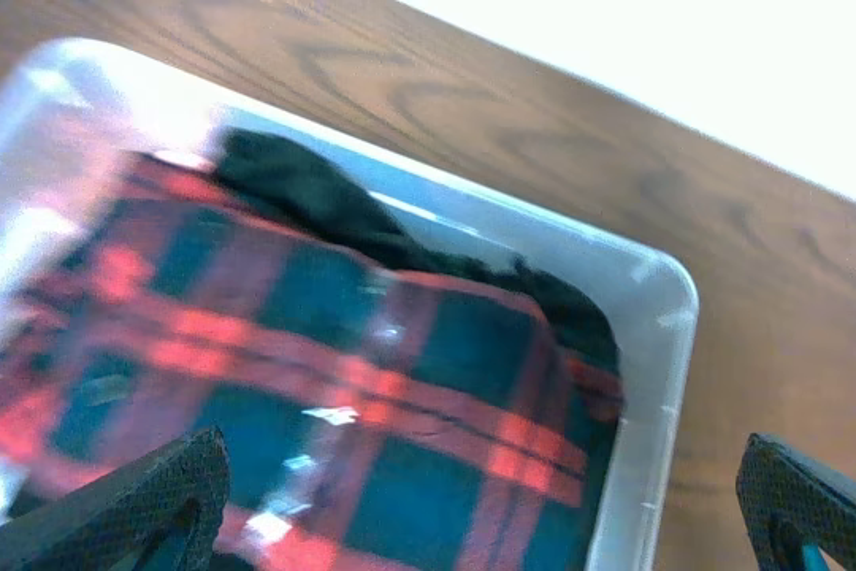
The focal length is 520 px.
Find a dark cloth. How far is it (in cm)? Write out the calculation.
Position in the image: (300, 191)
Endpoints: (225, 154), (609, 327)
Span in pixels = √((609 − 225)² + (327 − 154)²) = 421 px
True span ≈ 24.9 cm
Distance from the camera = focal length × true span / span in pixels = 520 × 24.9 / 421 = 30.8 cm
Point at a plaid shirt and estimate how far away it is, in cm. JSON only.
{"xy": [222, 322], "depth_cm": 22.8}
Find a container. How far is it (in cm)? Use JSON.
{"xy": [92, 102], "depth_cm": 29.3}
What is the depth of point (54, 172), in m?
0.285
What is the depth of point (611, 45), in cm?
43.3
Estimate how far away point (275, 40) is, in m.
0.481
